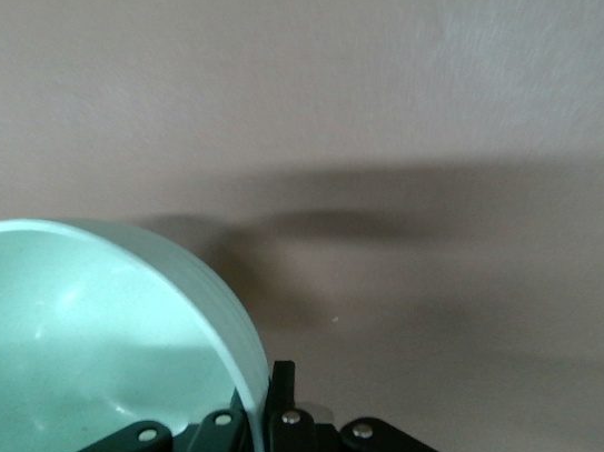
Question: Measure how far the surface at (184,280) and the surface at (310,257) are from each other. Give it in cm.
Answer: 7.0

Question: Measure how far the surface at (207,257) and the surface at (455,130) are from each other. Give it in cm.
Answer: 12.1

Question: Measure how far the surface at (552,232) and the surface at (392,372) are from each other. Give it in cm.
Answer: 8.3

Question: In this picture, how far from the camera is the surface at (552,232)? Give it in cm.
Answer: 14.9

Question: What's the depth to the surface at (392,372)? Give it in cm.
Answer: 18.0

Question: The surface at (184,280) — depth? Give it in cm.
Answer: 12.5

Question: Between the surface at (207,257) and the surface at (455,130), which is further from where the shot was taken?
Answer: surface at (207,257)

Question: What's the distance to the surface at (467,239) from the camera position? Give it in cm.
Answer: 16.0

